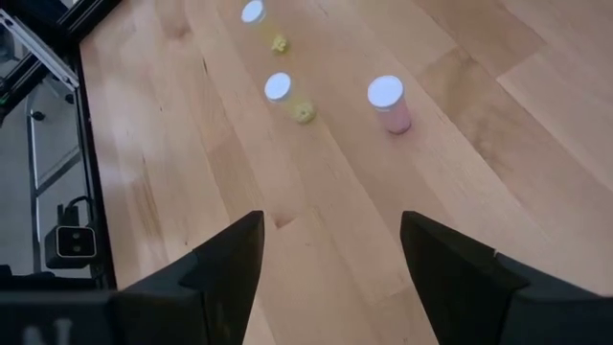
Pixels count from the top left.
Operator: Does the round white cap @ column 252, row 14 lie closer than 15 cm to the tips of the claw? Reply YES or NO.
Robot: NO.
Operator: Test item: indicate whether the pinkish bottle @ column 386, row 89 is located left or right of the gripper.
Robot: right
Operator: From the tips of the fingers, how far is it to the yellowish bottle @ column 283, row 96 (centimeters)? No need to be exact.
Robot: 19
Operator: Determine the axial distance between the fingertips and the pinkish bottle @ column 386, row 89. Report lengths in centimeters. No need to be exact.
Robot: 14
